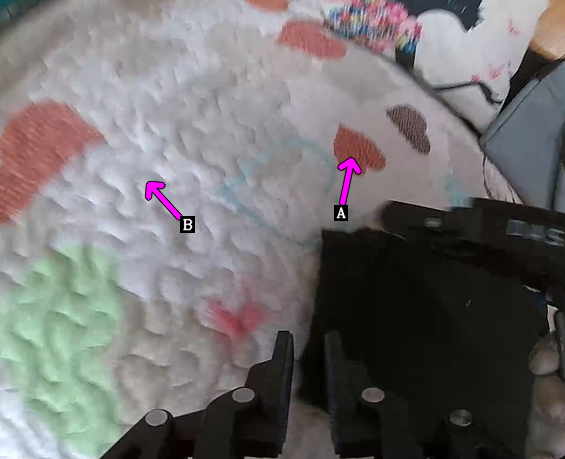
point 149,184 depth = 15.2 centimeters
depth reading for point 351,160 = 23.6 centimeters
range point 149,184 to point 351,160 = 16.3 centimeters
